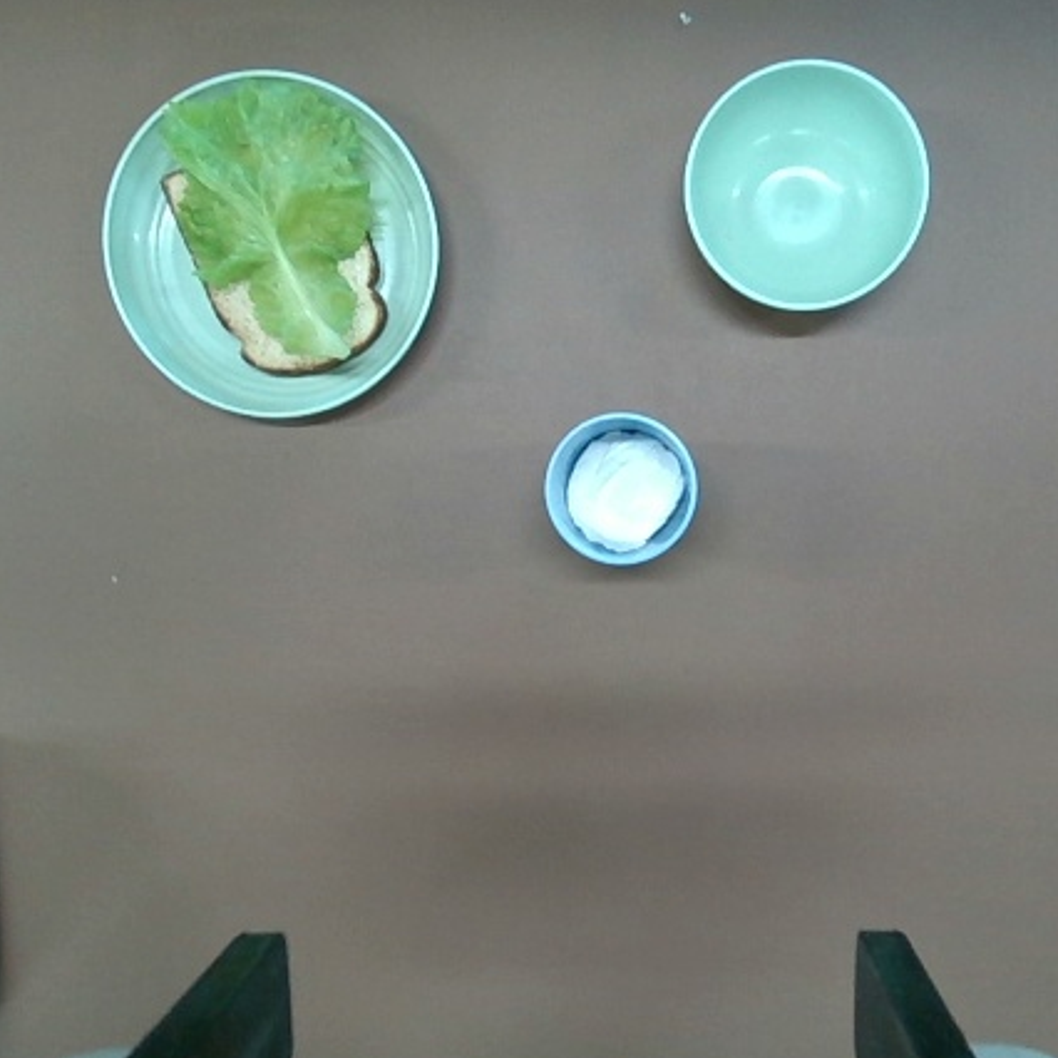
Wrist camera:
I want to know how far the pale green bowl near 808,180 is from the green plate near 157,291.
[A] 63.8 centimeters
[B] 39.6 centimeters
[B]
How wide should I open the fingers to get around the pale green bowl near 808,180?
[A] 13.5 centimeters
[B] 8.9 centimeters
[A]
